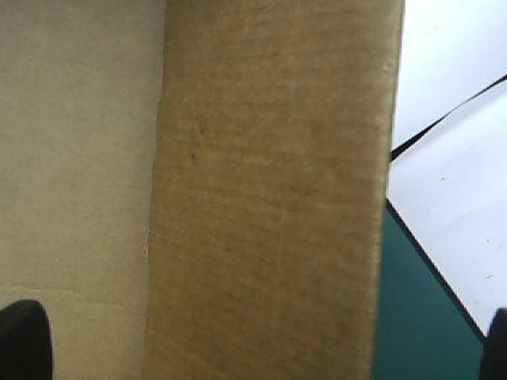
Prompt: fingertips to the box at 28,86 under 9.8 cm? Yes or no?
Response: No.

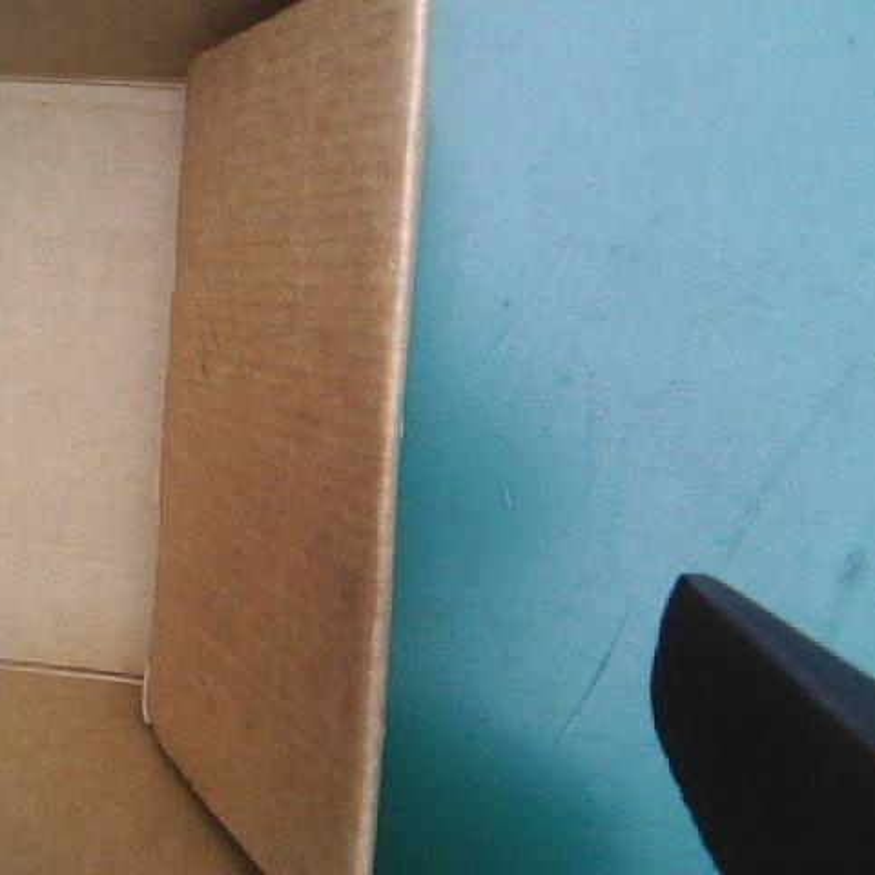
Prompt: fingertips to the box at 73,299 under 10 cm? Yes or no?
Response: No.

